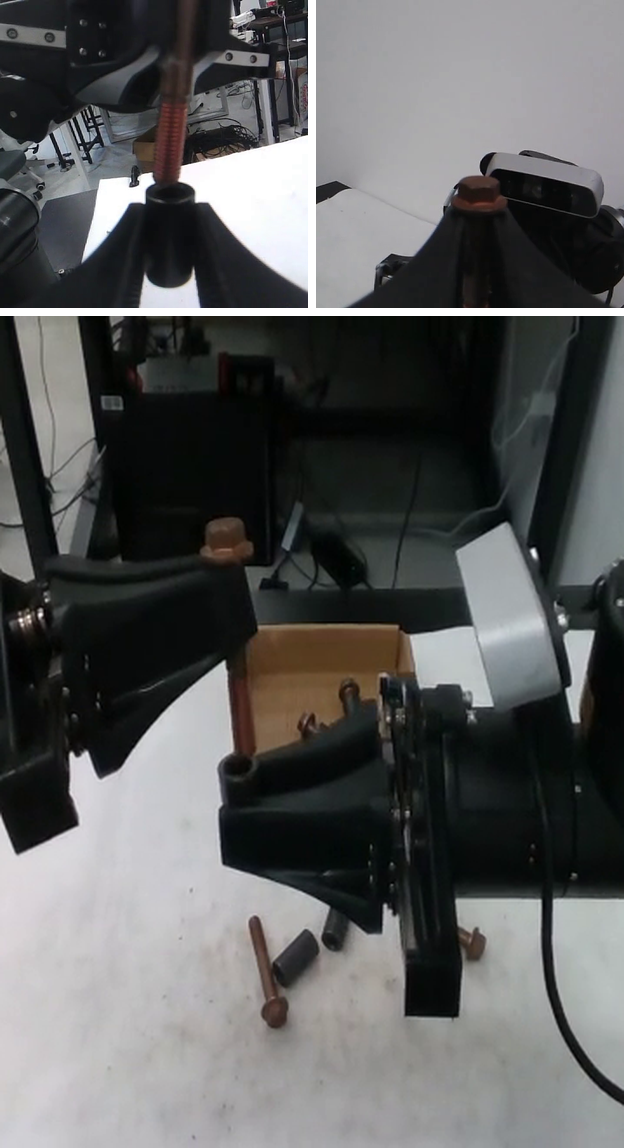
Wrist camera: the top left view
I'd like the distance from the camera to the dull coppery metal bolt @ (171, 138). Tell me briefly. I'd say 9.9 cm.
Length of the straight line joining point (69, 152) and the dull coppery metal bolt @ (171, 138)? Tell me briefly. About 276.3 cm, straight-line.
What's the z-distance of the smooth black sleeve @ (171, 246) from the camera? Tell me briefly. The depth is 10.3 cm.
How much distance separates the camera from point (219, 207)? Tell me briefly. It's about 54.1 cm away.
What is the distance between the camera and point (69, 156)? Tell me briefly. Somewhere near 274.8 cm.
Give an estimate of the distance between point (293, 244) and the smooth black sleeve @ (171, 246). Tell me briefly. Best guess: 38.5 cm.
